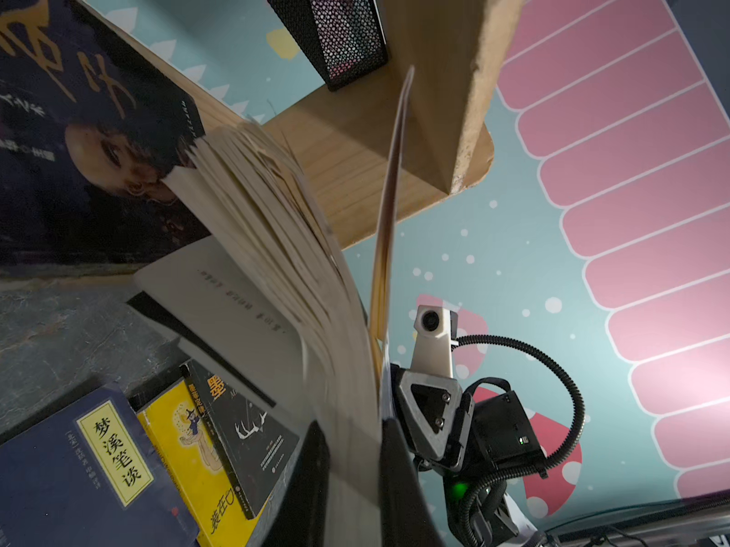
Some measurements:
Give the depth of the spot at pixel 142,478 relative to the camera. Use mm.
311 mm.
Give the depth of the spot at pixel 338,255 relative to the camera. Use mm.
113 mm.
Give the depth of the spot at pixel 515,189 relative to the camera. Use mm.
655 mm.
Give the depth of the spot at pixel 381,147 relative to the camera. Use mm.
386 mm.
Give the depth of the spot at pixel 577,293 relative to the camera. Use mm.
641 mm.
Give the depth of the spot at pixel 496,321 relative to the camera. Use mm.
680 mm.
